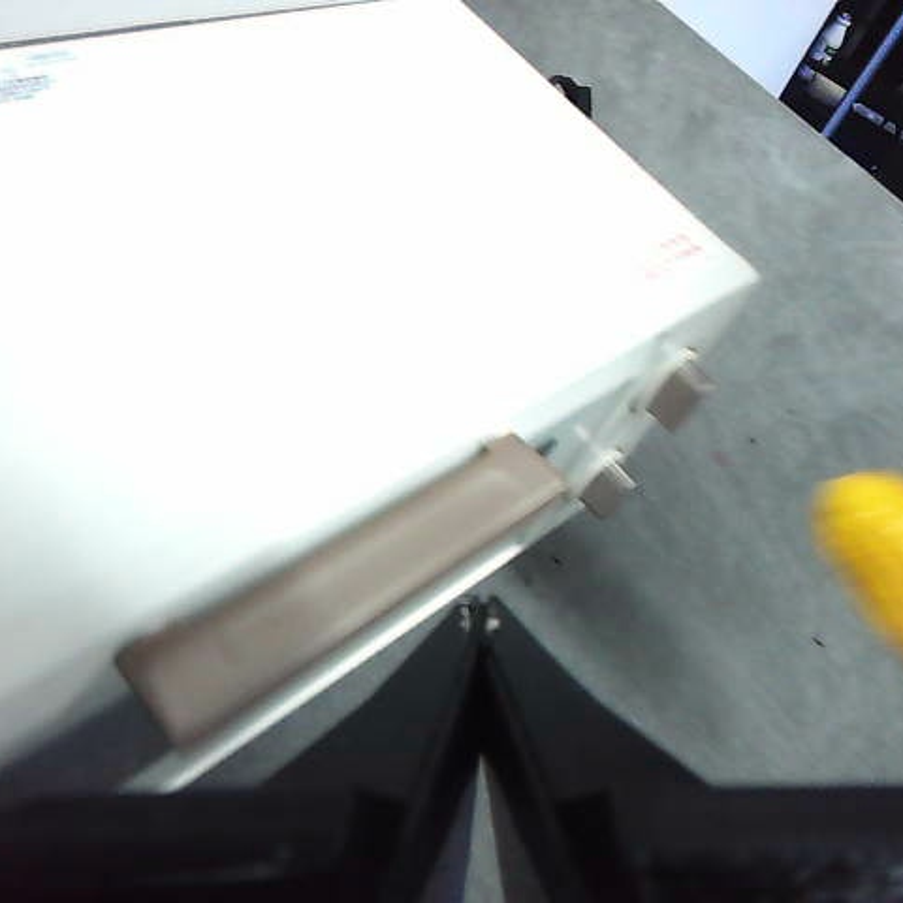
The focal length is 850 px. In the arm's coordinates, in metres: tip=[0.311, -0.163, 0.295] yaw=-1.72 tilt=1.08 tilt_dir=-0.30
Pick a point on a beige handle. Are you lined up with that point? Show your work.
Beige handle: at (207, 666)
Going straight down, the gripper lands at: (385, 826)
Offset right in the picture ~ -0.044 m
Offset up in the picture ~ 0.034 m
Picture right, in the arm's axes = (cos(yaw), sin(yaw)) = (cos(-1.72), sin(-1.72)) = (-0.149, -0.989)
Picture up, in the arm's axes = (-sin(yaw), cos(yaw)) = (0.989, -0.149)
Move = offset right * picture right + offset up * picture up = -0.044 * (-0.149, -0.989) + 0.034 * (0.989, -0.149) = (0.040, 0.038) m
Goal = tip + move = (0.311, -0.163) + (0.040, 0.038) = (0.351, -0.125) m
Length of the move = sqrt(0.040**2 + 0.038**2) = 0.055 m
Lined up (within 0.02 m)? 0.055 >= 0.02, so no
